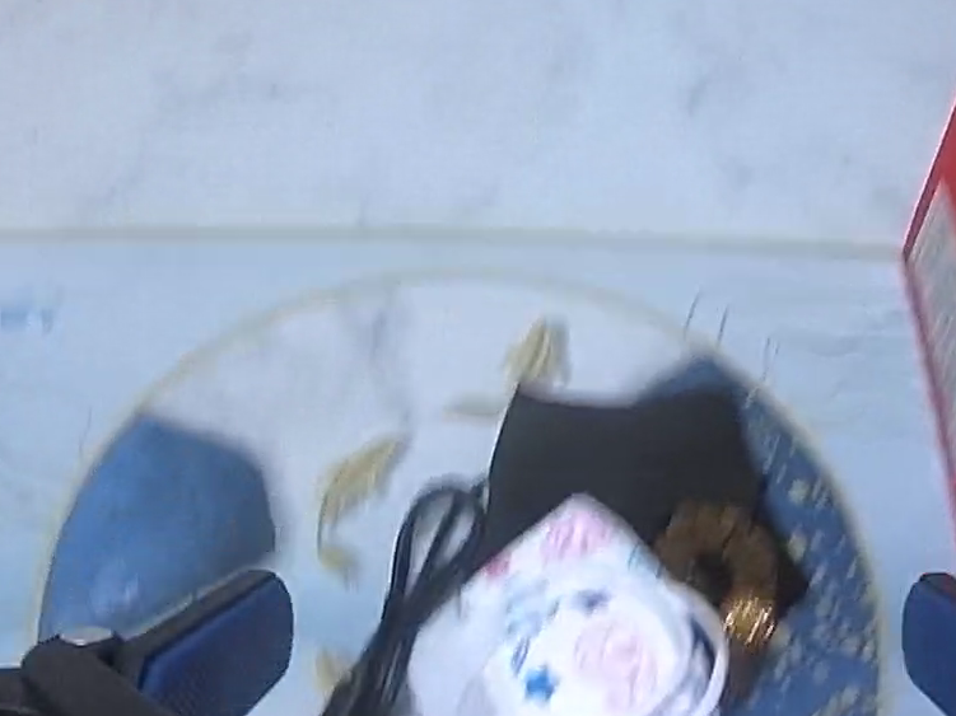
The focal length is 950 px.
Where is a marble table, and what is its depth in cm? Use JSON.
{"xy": [245, 68], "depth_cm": 39.9}
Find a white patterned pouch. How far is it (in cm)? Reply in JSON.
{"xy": [588, 703], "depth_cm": 21.0}
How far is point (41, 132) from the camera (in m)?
0.36
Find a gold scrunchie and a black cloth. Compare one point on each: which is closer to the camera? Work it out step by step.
Gold scrunchie: pixel (722, 570), depth: about 23.9 cm
Black cloth: pixel (626, 449), depth: about 27.3 cm
Comparison: 23.9 < 27.3
Closer to the camera: gold scrunchie
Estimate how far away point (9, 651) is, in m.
0.22
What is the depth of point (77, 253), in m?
0.32
